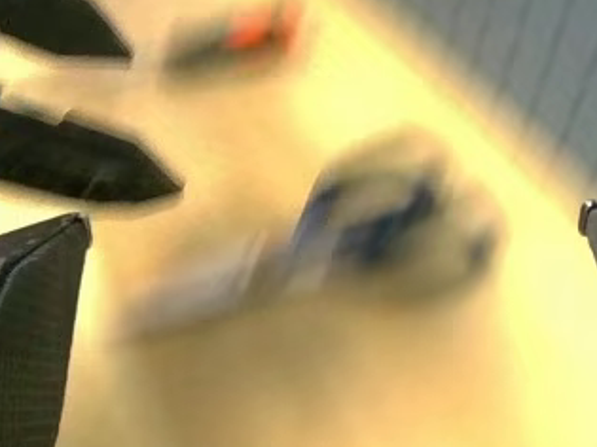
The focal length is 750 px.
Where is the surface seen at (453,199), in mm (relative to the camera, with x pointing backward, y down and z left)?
(-381, -12, -78)

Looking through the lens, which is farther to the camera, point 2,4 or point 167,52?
point 167,52

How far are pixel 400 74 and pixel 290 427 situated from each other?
241mm

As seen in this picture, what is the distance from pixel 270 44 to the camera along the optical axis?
464 mm

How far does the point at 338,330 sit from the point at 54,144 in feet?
0.523

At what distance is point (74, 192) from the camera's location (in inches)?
8.50

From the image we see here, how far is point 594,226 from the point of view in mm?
107

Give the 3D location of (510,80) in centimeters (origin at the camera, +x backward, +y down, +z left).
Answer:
(-37.5, -7.2, -10.6)

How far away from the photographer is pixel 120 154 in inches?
8.71

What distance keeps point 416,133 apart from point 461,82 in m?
0.037

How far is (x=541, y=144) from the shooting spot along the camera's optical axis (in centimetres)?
37.1

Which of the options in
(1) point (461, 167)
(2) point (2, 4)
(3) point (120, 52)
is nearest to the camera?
(2) point (2, 4)

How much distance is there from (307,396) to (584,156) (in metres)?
0.168

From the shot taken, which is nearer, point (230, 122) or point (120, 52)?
point (120, 52)

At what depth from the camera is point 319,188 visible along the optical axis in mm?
377

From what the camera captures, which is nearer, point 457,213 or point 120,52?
point 120,52

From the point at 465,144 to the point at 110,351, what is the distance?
0.221m

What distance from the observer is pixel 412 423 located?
298mm

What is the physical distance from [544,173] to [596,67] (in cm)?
6.5

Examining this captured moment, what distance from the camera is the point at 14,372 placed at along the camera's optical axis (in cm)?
7.7

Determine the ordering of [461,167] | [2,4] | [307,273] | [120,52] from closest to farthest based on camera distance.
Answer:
[2,4]
[120,52]
[307,273]
[461,167]

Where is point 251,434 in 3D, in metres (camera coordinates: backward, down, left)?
(-0.289, 0.080, 0.018)

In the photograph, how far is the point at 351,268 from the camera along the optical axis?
344mm
